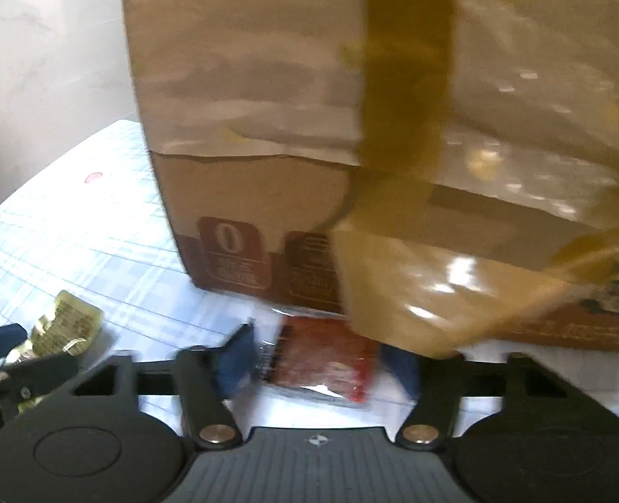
Tell me whether the red snack packet at (326, 366) is closer to the camera than the box at (275, 105). True or false? -> false
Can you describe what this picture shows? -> A black gripper is at a small reddish-brown packet in clear wrapping, in front of a brown box with tape on it, on a pale checked cloth, with a small gold-coloured packet off to the left.
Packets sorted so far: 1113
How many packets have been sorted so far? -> 1113 packets
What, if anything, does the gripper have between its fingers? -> A small reddish-brown wrapped packet
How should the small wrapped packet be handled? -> Grip it gently so the wrapping and contents aren't crushed.
